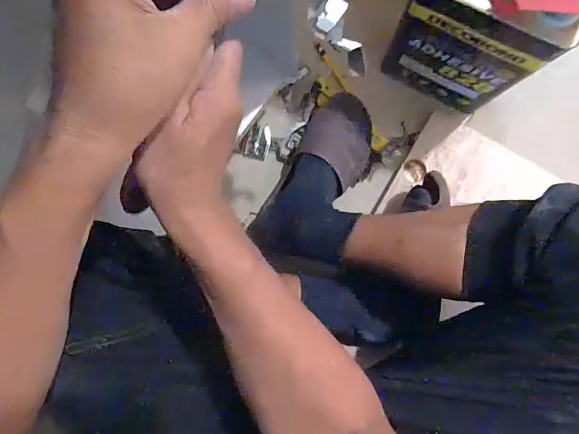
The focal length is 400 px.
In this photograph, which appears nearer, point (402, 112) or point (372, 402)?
point (372, 402)

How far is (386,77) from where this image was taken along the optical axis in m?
0.600

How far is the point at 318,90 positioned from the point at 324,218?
207 mm

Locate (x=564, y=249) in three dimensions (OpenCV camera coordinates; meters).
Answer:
(0.239, 0.028, 0.338)

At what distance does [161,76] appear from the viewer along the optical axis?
214 millimetres

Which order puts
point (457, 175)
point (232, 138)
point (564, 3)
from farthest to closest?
point (457, 175)
point (564, 3)
point (232, 138)

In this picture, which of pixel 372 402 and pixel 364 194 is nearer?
pixel 372 402

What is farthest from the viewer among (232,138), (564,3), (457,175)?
(457,175)

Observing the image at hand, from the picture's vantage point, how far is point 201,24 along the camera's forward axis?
0.220m

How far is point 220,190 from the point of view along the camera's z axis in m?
0.271

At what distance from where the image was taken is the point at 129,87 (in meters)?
0.207

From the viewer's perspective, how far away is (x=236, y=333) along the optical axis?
0.292 m

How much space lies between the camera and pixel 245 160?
603 millimetres

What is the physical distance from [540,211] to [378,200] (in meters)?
0.253

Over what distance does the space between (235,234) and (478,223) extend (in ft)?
0.860

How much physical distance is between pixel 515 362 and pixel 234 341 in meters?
0.263

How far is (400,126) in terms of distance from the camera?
59.0 cm

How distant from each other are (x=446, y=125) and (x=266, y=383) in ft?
1.479

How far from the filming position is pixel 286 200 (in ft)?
1.807

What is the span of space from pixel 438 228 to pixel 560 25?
0.743 feet

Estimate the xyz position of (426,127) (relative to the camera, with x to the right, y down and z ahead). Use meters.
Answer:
(0.205, -0.135, 0.579)

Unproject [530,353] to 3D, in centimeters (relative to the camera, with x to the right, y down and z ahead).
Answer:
(21.8, 12.2, 35.7)

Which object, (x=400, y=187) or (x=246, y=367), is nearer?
(x=246, y=367)
